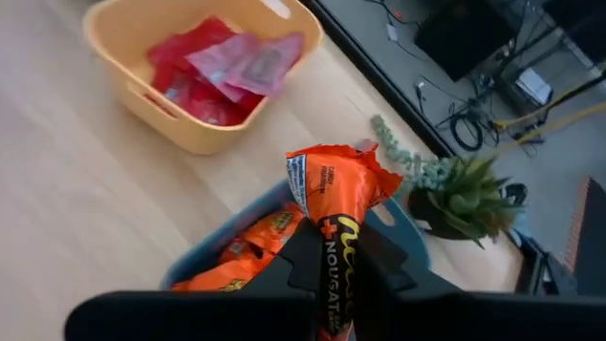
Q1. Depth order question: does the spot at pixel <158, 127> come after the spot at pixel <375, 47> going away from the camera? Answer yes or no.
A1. No

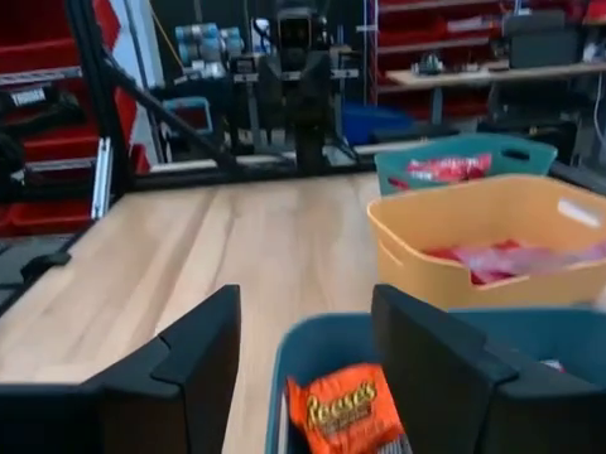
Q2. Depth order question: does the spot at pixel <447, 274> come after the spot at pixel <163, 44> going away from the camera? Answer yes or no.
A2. No

